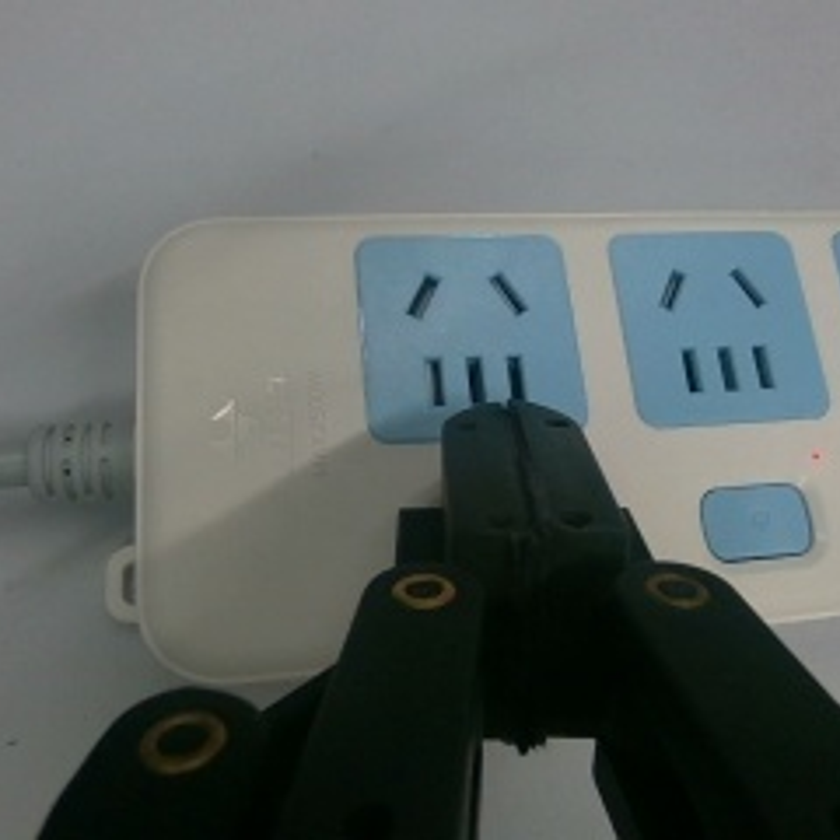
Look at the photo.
true width of the blue button at (757, 516):
11 mm
the blue button at (757, 516) range from camera:
118 mm
